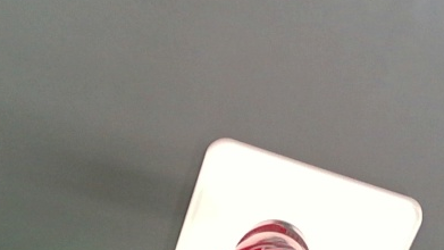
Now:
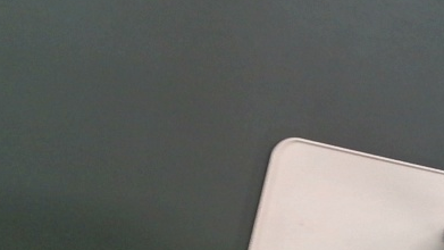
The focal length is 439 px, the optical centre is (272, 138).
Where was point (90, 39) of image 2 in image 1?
[51, 31]
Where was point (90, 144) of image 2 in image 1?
[47, 123]
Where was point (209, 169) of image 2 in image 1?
[150, 157]
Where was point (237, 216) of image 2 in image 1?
[172, 200]
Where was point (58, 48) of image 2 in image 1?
[23, 36]
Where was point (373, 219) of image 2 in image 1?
[292, 217]
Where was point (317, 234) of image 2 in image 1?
[241, 223]
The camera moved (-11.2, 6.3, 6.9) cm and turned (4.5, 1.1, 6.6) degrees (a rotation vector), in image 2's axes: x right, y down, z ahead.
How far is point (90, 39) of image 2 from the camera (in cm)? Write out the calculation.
Match in image 1: (51, 31)
Lens distortion: small
Corrected for the turn = (51, 31) rotated by (-4.5, -1.1, -6.6) degrees = (35, 92)
Shift in x = 35 − 90 = -55 px
Pixels from centre = 35 − 272 = -237 px
Depth = (focal length × move right − pixels from centre × move ahead) ÷ shift = (439 × (-11.2) − (-237) × 6.9) ÷ (-55) = (-4916.8 − (-1635.3)) ÷ (-55) = -3281.5 ÷ (-55) = 59.7 cm
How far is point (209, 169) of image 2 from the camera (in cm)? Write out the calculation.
Match in image 1: (150, 157)
Lens distortion: small
Corrected for the turn = (150, 157) rotated by (-4.5, -1.1, -6.6) degrees = (145, 206)
Shift in x = 145 − 209 = -64 px
Pixels from centre = 145 − 272 = -127 px
Depth = (focal length × move right − pixels from centre × move ahead) ÷ shift = (439 × (-11.2) − (-127) × 6.9) ÷ (-64) = (-4916.8 − (-876.3)) ÷ (-64) = -4040.5 ÷ (-64) = 63.1 cm
